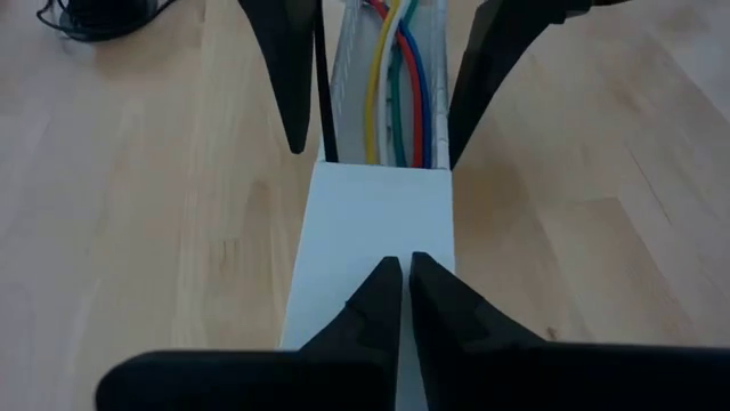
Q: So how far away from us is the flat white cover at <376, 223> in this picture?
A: 12 cm.
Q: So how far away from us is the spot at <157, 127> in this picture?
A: 21 cm.
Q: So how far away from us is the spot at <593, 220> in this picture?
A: 17 cm.
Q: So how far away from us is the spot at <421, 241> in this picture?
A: 12 cm.
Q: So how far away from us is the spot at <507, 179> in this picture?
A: 19 cm.
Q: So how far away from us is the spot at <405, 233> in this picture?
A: 12 cm.
